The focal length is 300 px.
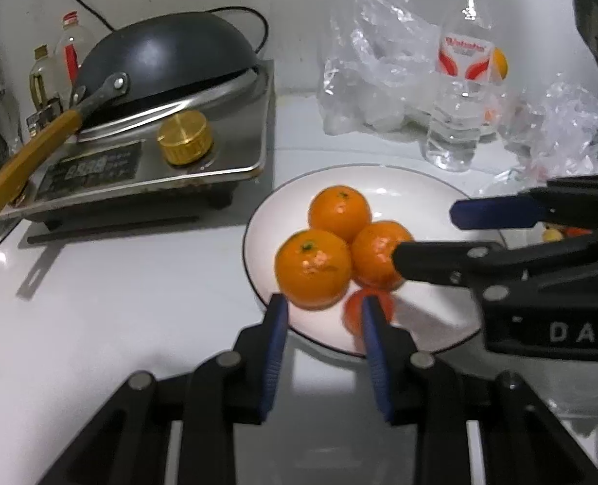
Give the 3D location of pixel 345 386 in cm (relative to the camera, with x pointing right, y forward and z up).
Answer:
(2.4, 14.4, -7.7)

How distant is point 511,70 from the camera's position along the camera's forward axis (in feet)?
1.576

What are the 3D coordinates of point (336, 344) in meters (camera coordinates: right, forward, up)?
(0.018, 0.139, -0.050)

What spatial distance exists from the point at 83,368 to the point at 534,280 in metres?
0.241

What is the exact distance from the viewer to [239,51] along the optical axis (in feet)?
1.115

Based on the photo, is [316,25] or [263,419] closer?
[263,419]

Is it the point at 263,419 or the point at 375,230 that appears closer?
the point at 263,419

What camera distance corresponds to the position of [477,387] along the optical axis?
66 millimetres

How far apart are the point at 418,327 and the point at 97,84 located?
0.390m

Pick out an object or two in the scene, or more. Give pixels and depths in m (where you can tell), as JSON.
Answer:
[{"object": "white plate", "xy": [421, 188], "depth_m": 0.230}, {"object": "water bottle", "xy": [463, 76]}, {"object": "small red tomato", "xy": [354, 310]}, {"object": "orange", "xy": [375, 254], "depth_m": 0.161}, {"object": "upturned black wok", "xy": [164, 47], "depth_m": 0.264}]

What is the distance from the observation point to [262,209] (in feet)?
0.688

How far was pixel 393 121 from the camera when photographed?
1.190ft

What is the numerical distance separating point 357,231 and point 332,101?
0.759 feet

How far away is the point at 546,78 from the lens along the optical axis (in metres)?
0.472

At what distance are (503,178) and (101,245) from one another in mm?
406

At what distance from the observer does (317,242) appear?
160 mm

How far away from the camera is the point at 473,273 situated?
0.089 m

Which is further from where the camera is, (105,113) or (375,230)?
(105,113)
